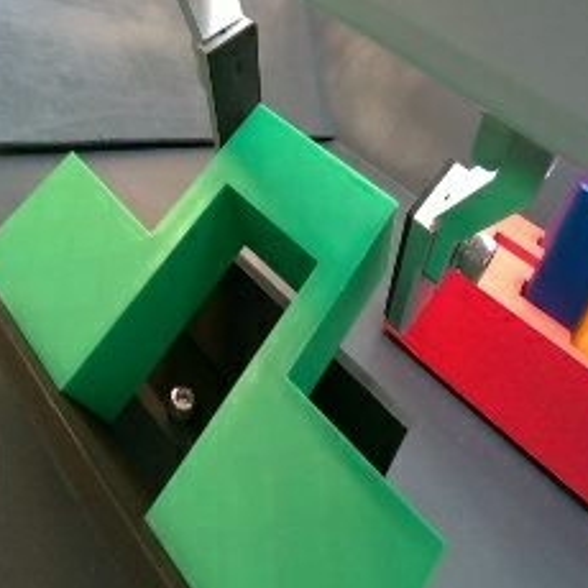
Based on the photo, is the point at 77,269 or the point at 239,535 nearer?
the point at 239,535

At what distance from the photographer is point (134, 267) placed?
0.424 feet

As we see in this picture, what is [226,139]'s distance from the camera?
6.09 inches

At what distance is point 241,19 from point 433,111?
0.438 meters

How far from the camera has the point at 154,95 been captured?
0.342 meters

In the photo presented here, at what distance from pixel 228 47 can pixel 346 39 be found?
1.575 feet

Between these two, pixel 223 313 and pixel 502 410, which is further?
pixel 502 410

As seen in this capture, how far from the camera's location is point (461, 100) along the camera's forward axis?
0.500 meters

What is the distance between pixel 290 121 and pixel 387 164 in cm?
15.0

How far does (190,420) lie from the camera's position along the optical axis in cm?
15.6

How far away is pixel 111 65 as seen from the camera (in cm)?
31.4

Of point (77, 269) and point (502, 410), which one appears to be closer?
point (77, 269)

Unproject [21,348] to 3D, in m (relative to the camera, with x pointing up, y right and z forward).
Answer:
(-0.012, -0.078, 0.113)

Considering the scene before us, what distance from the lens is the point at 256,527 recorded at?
3.74 inches

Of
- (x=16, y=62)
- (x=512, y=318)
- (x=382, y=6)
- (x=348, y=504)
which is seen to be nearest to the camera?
(x=382, y=6)

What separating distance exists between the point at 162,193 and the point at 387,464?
0.223 metres

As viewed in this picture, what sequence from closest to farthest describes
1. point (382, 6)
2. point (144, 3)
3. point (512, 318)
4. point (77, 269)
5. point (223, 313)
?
point (382, 6), point (77, 269), point (223, 313), point (512, 318), point (144, 3)

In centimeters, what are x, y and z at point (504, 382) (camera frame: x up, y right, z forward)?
(-3.8, 12.2, 23.0)

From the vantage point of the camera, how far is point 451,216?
0.101 metres

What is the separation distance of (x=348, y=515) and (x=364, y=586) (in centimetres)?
1.2

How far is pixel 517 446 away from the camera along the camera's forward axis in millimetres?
237

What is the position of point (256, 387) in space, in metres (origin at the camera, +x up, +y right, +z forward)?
(-0.019, -0.010, 0.109)

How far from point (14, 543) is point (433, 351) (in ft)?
0.720
